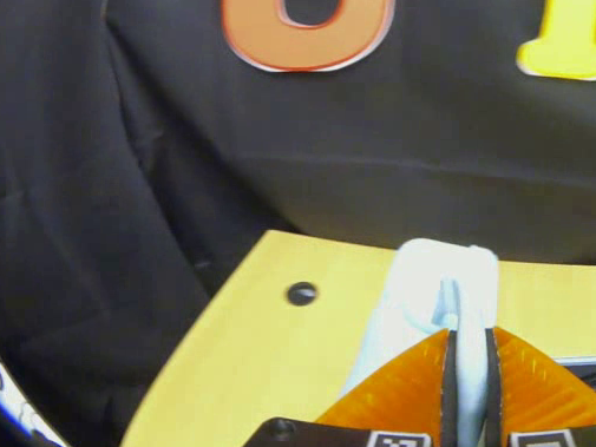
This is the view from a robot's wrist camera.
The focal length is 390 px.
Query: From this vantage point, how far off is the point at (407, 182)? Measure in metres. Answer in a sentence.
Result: The camera is 0.531 meters from the point at (407, 182).
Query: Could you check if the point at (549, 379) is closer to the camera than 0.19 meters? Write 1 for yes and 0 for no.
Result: 1
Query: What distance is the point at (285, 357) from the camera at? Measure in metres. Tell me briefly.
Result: Around 0.507 meters.
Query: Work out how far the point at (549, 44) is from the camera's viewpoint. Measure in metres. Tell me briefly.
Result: Roughly 0.311 meters.
